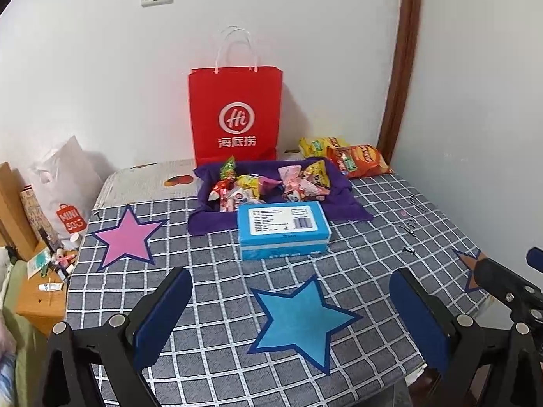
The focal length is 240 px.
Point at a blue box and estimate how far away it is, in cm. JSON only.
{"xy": [272, 230], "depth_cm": 39.5}
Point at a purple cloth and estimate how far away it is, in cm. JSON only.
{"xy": [341, 206], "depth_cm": 50.1}
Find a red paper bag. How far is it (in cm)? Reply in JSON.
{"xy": [233, 102], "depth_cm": 51.9}
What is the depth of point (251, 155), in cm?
62.6
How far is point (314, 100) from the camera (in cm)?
72.2
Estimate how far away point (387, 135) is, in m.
0.865
